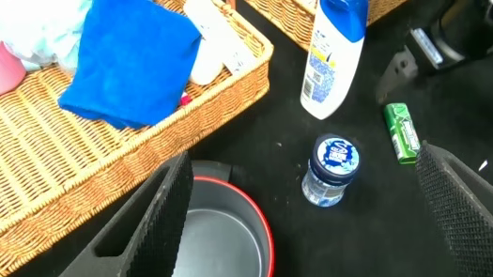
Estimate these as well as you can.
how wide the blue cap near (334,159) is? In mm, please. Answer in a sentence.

The blue cap near (334,159) measures 43 mm across.

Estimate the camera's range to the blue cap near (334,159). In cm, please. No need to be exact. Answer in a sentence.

Looking through the camera, the blue cap near (334,159) is about 28 cm away.

